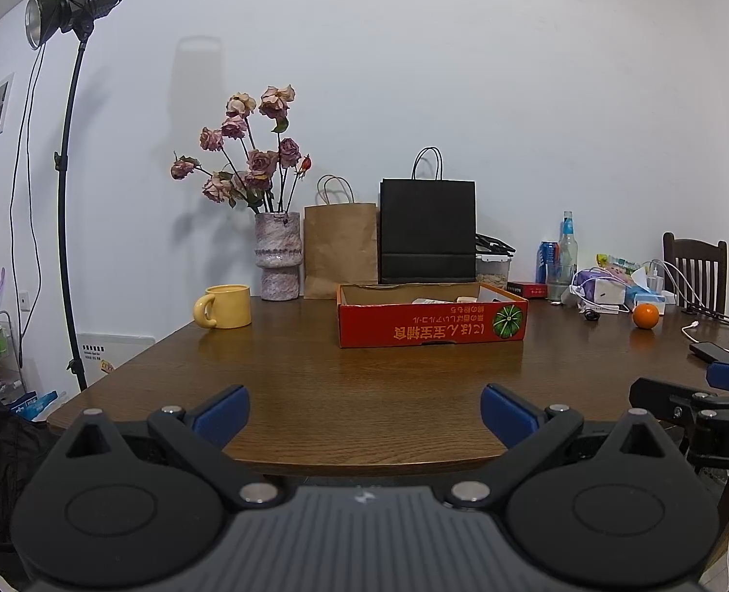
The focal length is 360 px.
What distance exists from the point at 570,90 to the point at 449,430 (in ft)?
3.952

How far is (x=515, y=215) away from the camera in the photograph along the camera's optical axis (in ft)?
3.373

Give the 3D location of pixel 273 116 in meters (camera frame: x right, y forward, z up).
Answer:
(-0.203, 0.721, 0.402)

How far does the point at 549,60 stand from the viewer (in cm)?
92.5

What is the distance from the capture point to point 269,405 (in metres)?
0.387

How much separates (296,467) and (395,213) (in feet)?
2.499

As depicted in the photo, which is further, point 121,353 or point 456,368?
point 121,353

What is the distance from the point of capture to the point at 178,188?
1.030 metres

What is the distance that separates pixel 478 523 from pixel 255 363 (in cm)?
50.5

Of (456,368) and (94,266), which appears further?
(94,266)

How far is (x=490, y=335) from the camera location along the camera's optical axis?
0.589 metres

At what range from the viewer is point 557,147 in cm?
98.2

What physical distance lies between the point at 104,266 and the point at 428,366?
3.974ft

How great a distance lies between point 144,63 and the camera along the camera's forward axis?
94.3 cm

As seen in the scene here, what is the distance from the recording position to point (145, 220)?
41.29 inches

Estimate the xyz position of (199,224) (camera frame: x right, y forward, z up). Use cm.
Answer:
(-52.4, 105.2, 22.8)

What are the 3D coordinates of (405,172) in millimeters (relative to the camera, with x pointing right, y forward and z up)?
(119, 1013, 363)

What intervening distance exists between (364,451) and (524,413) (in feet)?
0.754

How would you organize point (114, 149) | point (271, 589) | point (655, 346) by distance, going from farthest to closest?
1. point (114, 149)
2. point (655, 346)
3. point (271, 589)

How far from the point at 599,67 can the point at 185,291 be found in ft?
5.483

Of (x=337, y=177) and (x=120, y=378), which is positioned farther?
(x=337, y=177)

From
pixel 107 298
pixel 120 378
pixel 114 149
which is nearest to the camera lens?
pixel 120 378

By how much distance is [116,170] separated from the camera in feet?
3.333
